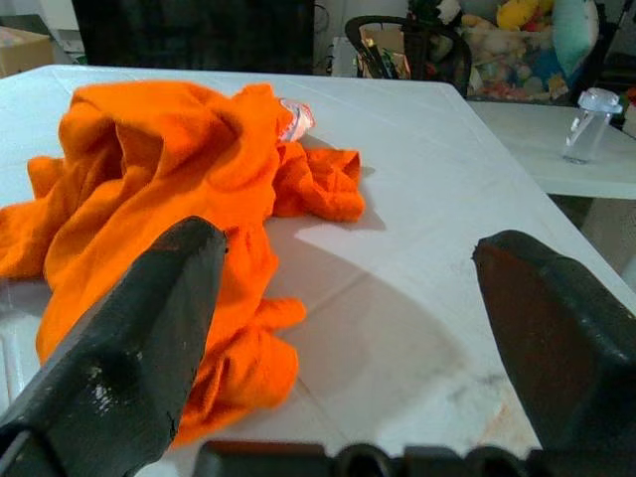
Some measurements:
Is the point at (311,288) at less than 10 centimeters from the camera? Nope.
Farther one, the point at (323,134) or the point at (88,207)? The point at (323,134).
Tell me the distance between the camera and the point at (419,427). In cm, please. 17.6 centimeters.
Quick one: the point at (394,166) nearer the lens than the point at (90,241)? Nope.
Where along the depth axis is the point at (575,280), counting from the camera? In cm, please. 7.2 centimeters.
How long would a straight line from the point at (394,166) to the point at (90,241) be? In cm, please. 30.2 centimeters.
